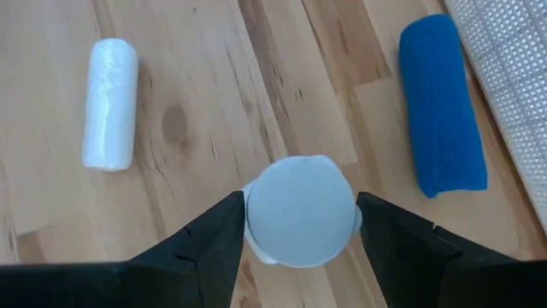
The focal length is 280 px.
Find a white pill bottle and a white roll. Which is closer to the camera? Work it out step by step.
White pill bottle: at (298, 210), depth ≈ 9.2 cm
White roll: at (112, 102), depth ≈ 16.1 cm
Comparison: 9.2 < 16.1
Closer: white pill bottle
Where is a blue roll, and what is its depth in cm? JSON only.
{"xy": [440, 108], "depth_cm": 16.5}
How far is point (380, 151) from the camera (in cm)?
18.5
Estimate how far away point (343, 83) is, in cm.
19.1
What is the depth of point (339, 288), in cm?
17.2
